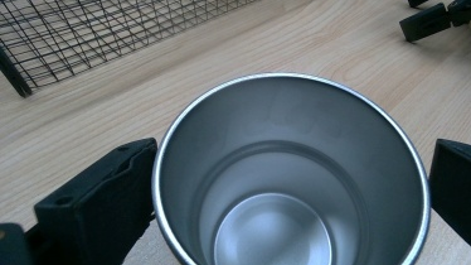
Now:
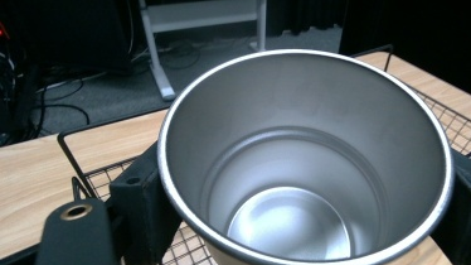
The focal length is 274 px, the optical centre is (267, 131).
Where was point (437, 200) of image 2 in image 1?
on the gripper
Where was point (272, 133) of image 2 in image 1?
moved
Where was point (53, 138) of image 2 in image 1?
out of view
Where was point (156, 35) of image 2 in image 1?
out of view
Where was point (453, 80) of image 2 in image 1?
out of view
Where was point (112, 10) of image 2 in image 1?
out of view
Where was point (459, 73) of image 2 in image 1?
out of view
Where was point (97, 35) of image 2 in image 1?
out of view
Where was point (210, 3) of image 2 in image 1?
out of view
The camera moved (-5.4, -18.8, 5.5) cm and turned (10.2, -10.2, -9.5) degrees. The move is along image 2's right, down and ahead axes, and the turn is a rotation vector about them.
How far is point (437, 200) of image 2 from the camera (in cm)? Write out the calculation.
Same point in image 1: it moves with the camera, so can't triangulate
Depth by eye ≈ 6.0 cm
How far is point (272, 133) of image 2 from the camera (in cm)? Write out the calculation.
Same point in image 1: it moved, so can't triangulate
Depth by eye ≈ 11.1 cm
